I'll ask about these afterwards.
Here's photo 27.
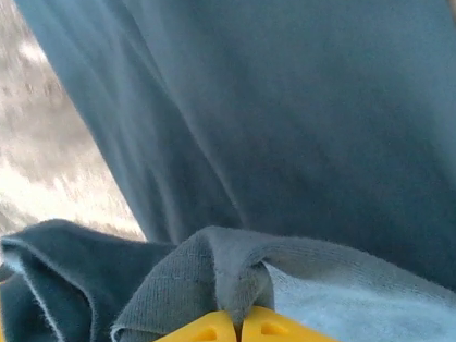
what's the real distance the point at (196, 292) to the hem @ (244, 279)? 15 millimetres
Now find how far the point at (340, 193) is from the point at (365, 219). 15 millimetres
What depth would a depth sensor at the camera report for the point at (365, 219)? 175 millimetres
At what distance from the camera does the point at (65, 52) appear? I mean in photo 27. 248 millimetres
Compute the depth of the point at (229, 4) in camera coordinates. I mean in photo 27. 165 millimetres
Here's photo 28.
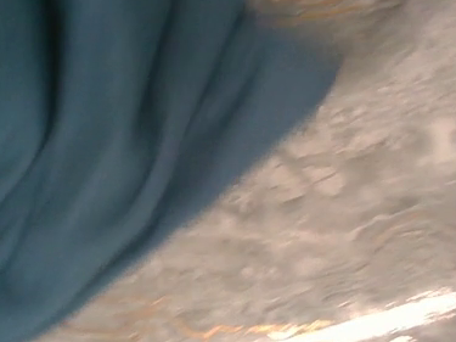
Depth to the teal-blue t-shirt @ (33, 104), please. 189 millimetres
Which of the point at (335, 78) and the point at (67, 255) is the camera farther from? the point at (67, 255)
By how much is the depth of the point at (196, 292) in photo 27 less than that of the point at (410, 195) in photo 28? 80 millimetres
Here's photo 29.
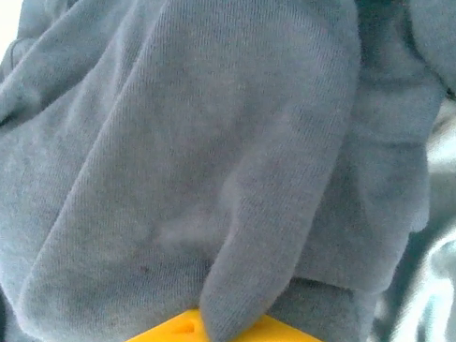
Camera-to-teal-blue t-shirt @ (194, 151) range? 91 millimetres
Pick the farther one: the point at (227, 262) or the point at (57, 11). the point at (57, 11)
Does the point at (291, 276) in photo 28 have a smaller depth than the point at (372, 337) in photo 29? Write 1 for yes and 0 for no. 0
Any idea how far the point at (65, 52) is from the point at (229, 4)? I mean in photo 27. 127 millimetres
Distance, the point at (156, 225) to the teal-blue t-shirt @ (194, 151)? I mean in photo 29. 21 millimetres
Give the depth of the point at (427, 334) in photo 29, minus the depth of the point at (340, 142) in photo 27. -56 millimetres
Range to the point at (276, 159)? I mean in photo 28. 193 millimetres
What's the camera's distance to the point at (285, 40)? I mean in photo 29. 88 millimetres
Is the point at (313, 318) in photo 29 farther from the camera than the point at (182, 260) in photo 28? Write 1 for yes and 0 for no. 0
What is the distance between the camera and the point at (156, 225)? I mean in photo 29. 92 millimetres
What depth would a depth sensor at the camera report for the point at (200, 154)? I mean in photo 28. 200 millimetres
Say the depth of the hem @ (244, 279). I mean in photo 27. 93 millimetres
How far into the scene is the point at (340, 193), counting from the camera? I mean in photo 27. 176 millimetres
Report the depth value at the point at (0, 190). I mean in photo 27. 431 millimetres
